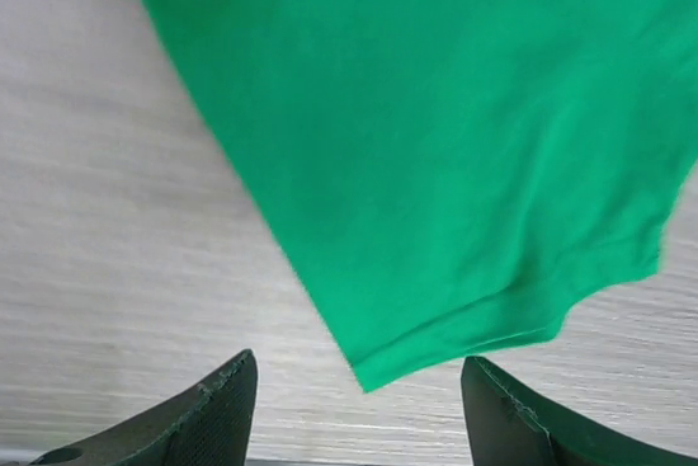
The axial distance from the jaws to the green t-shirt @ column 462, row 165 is 83 millimetres.
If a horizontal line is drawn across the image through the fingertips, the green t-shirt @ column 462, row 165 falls above it.
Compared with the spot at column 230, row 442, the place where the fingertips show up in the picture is higher.
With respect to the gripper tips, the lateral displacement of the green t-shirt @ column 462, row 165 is 38 millimetres to the right.
